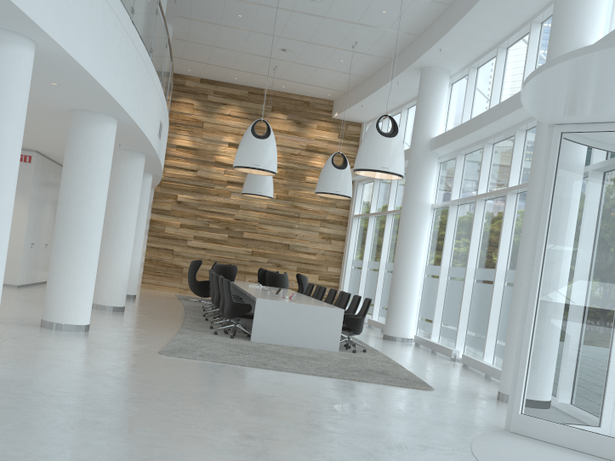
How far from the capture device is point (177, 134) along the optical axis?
23541 mm

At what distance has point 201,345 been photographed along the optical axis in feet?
35.8

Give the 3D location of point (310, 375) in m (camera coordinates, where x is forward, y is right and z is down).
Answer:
(9.53, 0.04, 1.85)

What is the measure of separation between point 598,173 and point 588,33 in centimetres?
314

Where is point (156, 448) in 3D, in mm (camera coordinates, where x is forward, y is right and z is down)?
(5052, -1023, 1482)

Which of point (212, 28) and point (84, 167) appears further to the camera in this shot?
point (212, 28)

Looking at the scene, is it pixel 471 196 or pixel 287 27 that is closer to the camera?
pixel 471 196

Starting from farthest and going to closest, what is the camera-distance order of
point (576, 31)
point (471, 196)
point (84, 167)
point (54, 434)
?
point (471, 196) > point (84, 167) > point (576, 31) > point (54, 434)

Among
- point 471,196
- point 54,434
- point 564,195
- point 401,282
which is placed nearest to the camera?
point 54,434

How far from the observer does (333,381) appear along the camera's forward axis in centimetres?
928

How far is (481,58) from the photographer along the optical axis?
15.6 meters

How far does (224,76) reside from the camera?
911 inches

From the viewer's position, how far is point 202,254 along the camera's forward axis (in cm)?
2348

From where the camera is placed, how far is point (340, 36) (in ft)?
57.6

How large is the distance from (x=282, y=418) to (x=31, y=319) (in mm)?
6193

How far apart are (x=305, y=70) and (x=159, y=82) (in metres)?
8.41

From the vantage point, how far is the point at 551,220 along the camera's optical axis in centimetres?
753

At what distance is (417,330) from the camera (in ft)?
57.6

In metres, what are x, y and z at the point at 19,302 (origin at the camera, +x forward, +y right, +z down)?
(13.68, -5.22, 1.31)

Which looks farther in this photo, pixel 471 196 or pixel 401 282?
pixel 401 282

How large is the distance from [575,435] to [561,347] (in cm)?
84

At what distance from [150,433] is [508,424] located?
3846mm

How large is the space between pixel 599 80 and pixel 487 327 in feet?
24.8
